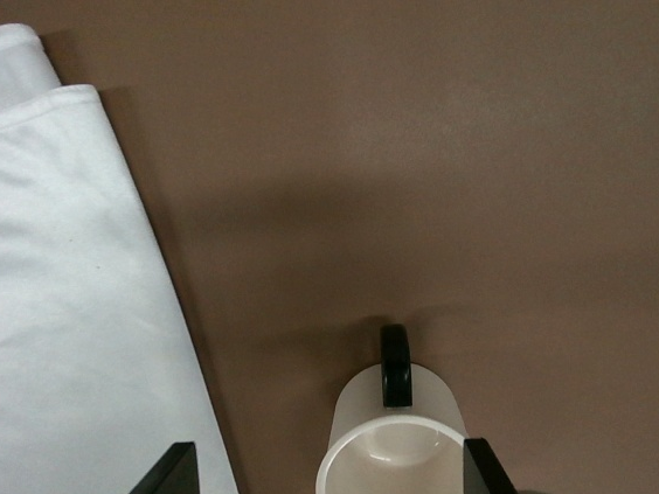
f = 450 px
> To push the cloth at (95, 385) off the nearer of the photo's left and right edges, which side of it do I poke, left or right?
Right.
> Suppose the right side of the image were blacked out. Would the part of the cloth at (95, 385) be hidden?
No.
